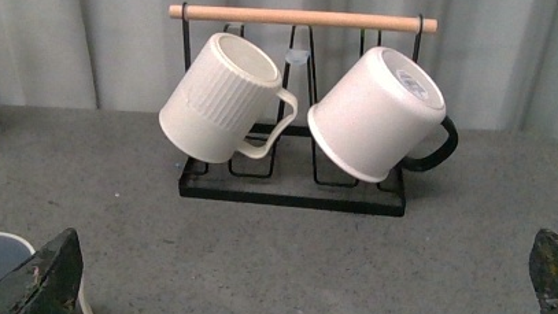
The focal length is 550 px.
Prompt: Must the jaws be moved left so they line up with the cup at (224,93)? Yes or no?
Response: yes

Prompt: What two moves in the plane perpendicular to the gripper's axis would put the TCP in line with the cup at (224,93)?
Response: left 3.2 centimetres; down 14.8 centimetres

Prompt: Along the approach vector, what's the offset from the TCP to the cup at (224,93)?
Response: 34.5 centimetres

